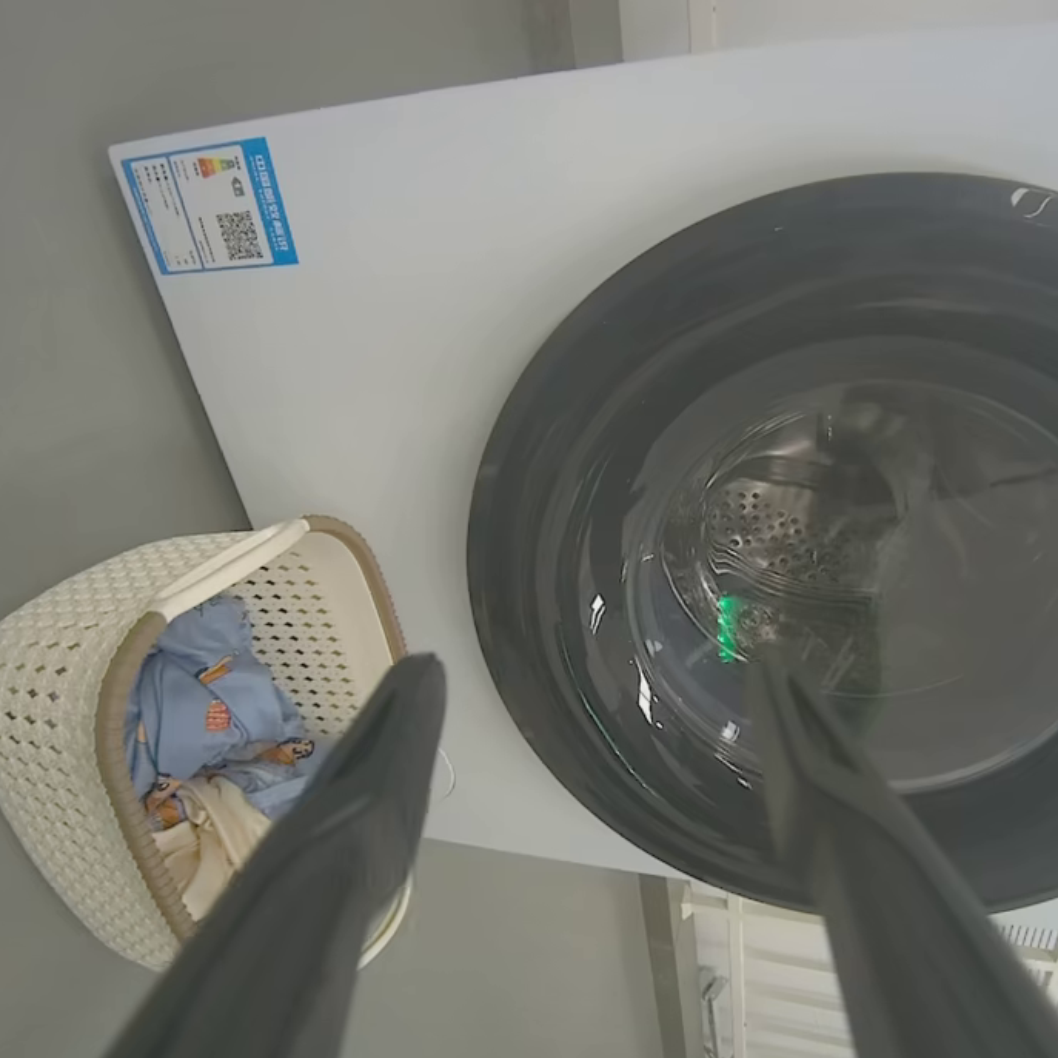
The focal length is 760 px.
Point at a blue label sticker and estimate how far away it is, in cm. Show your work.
Pixel: (208, 187)
Endpoints: (199, 148), (219, 268)
Size in the image = √((219 - 199)² + (268 - 148)²) = 122 px
Actual size ≈ 6.6 cm
Depth = focal length × actual size / size in the image = 760 × 6.6 / 122 = 41.1 cm
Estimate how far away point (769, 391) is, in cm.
42.5
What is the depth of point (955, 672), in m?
0.503
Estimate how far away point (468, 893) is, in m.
0.968
